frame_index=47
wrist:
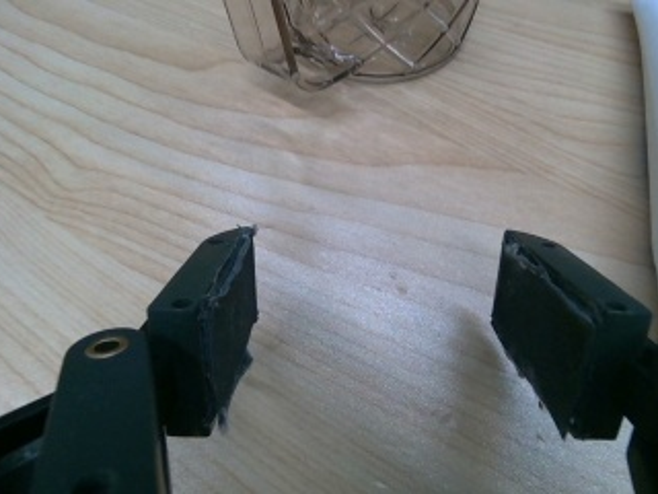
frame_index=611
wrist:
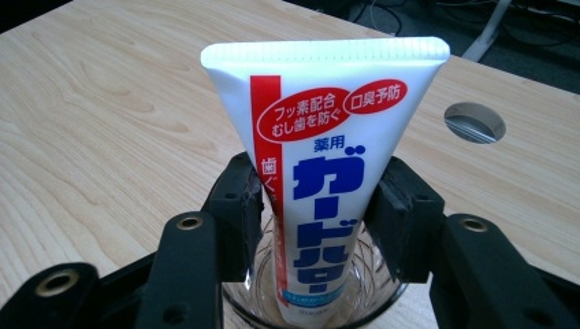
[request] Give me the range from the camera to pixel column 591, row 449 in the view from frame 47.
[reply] approx. 0.097 m
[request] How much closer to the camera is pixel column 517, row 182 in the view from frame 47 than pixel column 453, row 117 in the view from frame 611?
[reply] 0.137 m
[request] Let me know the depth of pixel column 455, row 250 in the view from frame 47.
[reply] approx. 0.123 m
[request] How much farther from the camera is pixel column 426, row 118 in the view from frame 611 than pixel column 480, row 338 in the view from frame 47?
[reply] 0.153 m
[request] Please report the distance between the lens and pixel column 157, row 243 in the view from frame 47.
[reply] approx. 0.128 m
